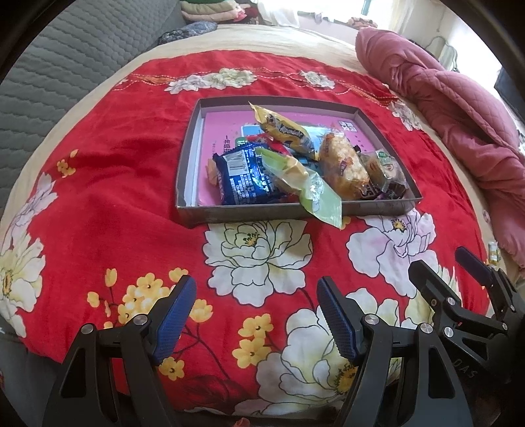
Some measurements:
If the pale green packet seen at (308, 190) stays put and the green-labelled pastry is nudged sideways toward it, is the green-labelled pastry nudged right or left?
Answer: left
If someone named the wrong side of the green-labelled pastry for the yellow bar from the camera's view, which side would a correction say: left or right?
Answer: left
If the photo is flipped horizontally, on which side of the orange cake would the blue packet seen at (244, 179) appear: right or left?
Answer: right
